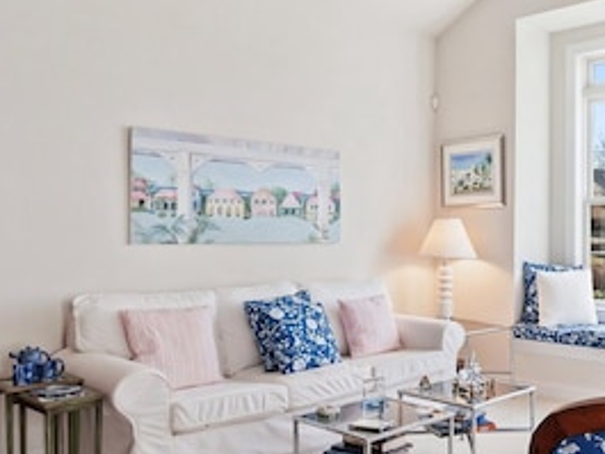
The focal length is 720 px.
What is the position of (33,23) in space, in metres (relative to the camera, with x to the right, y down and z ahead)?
(-1.27, -0.99, 4.05)

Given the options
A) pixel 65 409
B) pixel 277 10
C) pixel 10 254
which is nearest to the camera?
pixel 65 409

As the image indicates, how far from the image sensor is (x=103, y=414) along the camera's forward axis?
3491 mm

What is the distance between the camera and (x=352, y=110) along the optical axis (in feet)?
17.3

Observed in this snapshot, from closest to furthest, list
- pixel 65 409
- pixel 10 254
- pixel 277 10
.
pixel 65 409, pixel 10 254, pixel 277 10

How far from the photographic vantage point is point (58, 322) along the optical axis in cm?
407

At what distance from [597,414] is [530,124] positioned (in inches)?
183

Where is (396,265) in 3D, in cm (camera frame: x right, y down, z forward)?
(72, 30, 547)

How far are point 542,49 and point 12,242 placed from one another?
152 inches

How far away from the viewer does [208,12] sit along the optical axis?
4.61 m

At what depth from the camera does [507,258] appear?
5.23 metres

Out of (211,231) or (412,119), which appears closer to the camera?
(211,231)

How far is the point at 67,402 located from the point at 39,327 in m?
0.87

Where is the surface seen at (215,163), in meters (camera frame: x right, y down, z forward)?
(-0.48, -0.38, 4.60)

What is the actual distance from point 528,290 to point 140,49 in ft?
9.86

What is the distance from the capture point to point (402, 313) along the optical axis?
544cm

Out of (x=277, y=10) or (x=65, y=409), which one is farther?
(x=277, y=10)

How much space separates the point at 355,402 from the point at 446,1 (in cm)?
326

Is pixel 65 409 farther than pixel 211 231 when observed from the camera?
No

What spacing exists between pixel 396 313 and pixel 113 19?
2.57 meters

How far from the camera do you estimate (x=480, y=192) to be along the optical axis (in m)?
5.37

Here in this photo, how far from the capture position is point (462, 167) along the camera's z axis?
18.1ft

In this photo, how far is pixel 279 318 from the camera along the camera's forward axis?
412 cm
